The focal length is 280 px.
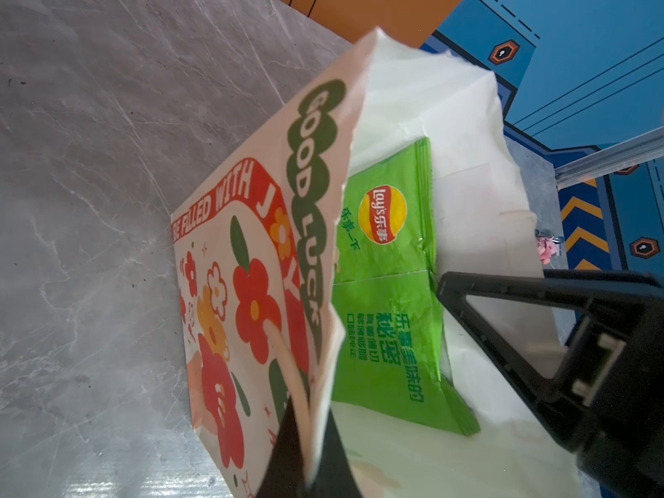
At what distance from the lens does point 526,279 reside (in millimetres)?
138

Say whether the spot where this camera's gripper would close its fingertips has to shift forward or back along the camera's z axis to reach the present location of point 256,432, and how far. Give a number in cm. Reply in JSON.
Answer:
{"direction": "forward", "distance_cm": 3.6}

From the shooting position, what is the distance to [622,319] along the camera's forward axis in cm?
11.3

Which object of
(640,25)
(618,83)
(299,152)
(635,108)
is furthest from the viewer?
(635,108)

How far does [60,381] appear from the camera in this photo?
233 millimetres

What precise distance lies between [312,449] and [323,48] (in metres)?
0.54

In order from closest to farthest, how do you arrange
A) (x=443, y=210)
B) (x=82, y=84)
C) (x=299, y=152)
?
1. (x=299, y=152)
2. (x=443, y=210)
3. (x=82, y=84)

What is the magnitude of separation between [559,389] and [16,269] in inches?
15.60

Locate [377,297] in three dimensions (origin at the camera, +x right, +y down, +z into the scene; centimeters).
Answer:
(3.1, 3.1, 19.7)

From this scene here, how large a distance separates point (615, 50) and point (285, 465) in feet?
2.54

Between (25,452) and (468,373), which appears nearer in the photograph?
(468,373)

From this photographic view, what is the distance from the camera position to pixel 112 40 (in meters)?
0.30

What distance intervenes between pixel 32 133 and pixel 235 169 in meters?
0.29

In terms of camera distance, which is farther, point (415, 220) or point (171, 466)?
point (171, 466)

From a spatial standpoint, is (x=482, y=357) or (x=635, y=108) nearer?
(x=482, y=357)

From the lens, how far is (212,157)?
33.7 centimetres

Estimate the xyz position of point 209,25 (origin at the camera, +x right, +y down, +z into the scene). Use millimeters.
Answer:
(-171, -291, 368)

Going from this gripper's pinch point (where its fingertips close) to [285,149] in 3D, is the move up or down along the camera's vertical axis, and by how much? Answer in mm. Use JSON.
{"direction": "up", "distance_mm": 80}

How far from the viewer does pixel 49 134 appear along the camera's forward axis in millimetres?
258

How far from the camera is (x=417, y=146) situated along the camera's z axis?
0.18 m

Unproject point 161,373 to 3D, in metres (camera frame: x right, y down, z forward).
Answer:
(-0.174, 0.118, 0.272)

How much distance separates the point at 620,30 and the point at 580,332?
63.5 cm

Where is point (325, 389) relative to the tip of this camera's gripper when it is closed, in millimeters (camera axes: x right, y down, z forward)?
(7, -16, -23)

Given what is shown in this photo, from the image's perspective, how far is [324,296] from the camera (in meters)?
0.07

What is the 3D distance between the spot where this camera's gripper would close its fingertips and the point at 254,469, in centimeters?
7.3

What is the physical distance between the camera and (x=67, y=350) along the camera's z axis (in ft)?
0.78

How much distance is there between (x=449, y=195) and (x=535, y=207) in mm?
671
